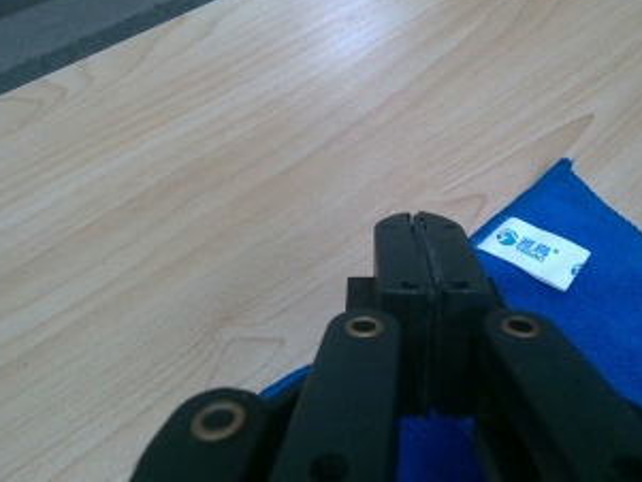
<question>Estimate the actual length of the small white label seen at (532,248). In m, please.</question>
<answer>0.03</answer>
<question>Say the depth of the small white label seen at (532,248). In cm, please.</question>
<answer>18</answer>
